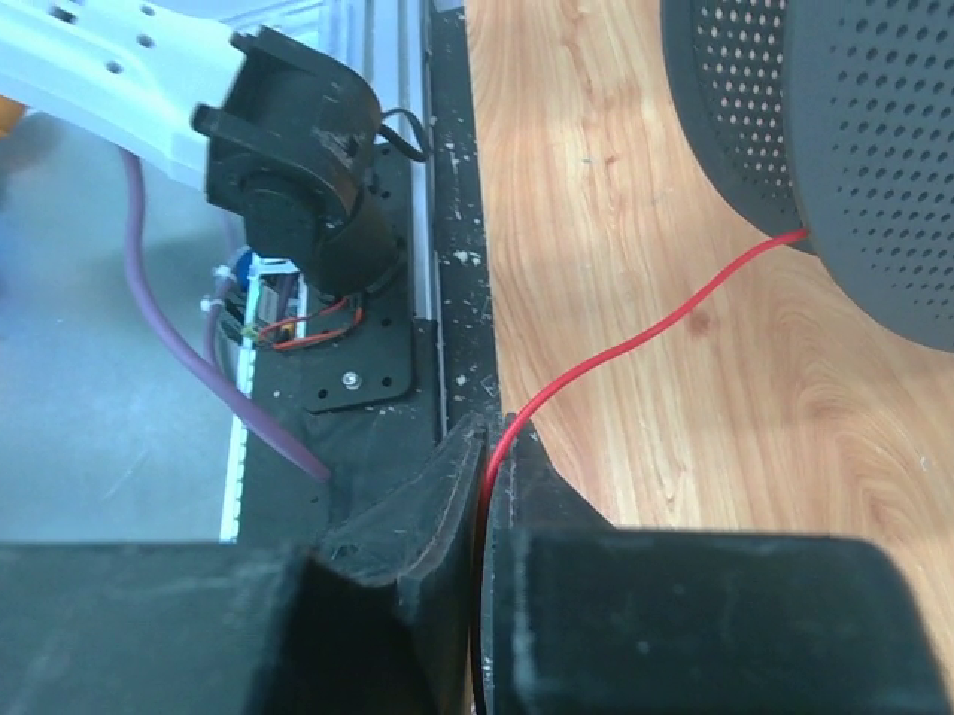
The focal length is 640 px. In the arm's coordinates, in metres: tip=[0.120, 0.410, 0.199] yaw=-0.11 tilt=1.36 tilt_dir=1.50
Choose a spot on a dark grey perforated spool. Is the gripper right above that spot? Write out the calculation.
Dark grey perforated spool: pixel (723, 36)
Spot straight below the gripper: (582, 565)
Offset right in the picture ≈ 0.068 m
Offset up in the picture ≈ 0.104 m
Picture right, in the arm's axes = (cos(yaw), sin(yaw)) = (cos(-0.11), sin(-0.11)) = (0.994, -0.110)
Picture up, in the arm's axes = (-sin(yaw), cos(yaw)) = (0.110, 0.994)
Move = offset right × picture right + offset up × picture up = 0.068 × (0.994, -0.110) + 0.104 × (0.110, 0.994) = (0.079, 0.096) m
Target = tip + move = (0.120, 0.410) + (0.079, 0.096) = (0.199, 0.506) m
Length of the move = √(0.079² + 0.096²) = 0.124 m
Lined up (within 0.02 m)? 0.124 ≥ 0.02, so no
